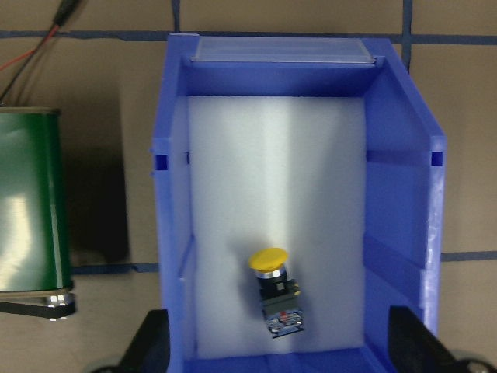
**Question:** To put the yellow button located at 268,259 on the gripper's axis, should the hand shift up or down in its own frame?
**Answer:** down

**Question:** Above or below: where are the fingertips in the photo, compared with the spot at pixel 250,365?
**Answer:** above

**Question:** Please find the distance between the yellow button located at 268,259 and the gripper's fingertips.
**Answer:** approximately 17.8cm

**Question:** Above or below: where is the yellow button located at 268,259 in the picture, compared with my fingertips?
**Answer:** above

